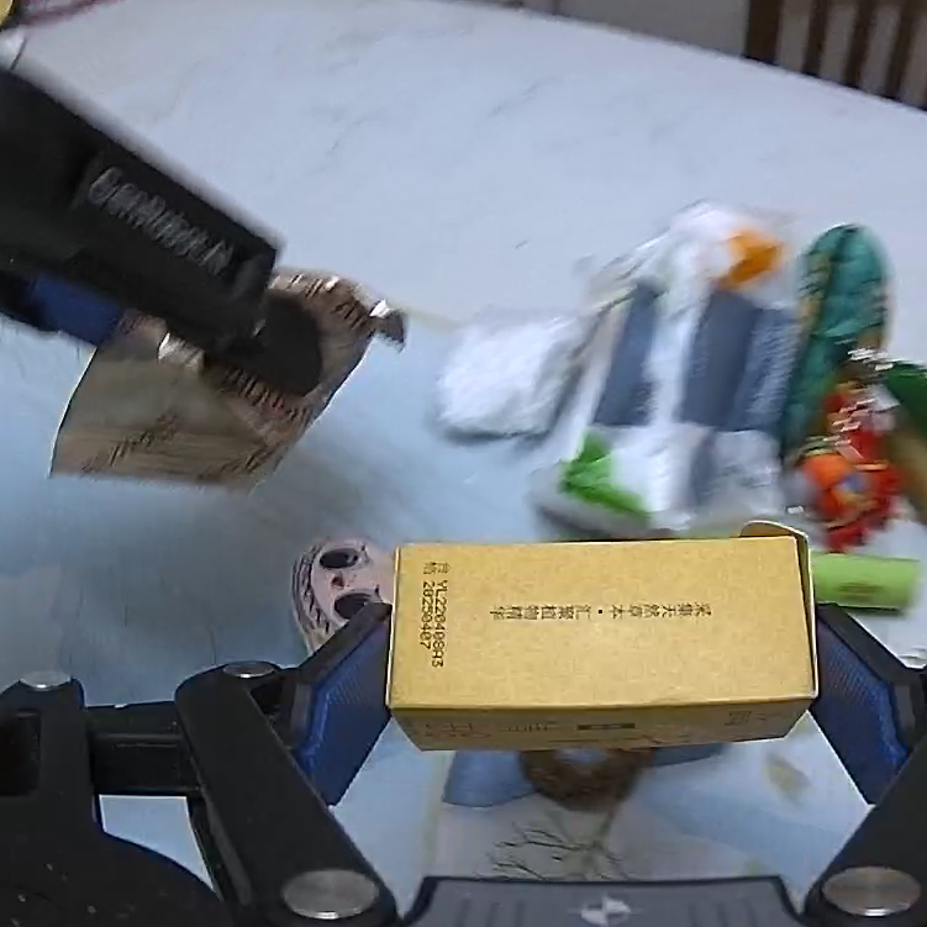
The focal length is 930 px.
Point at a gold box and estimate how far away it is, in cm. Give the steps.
Pixel: (600, 638)
Edges: (389, 656), (813, 636)
Apparent span = sqrt((813 - 389)**2 + (656 - 636)**2) = 424 px
Real span ~ 6.1 cm
Depth = focal length * real span / apparent span = 930 * 6.1 / 424 = 13.4 cm
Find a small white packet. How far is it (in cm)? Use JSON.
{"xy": [494, 382], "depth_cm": 32.6}
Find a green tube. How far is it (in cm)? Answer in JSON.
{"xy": [864, 581], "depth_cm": 27.8}
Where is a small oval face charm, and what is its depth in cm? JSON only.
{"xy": [330, 581], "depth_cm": 24.5}
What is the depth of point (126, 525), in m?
0.293
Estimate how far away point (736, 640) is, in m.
0.128
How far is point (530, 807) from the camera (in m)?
0.237
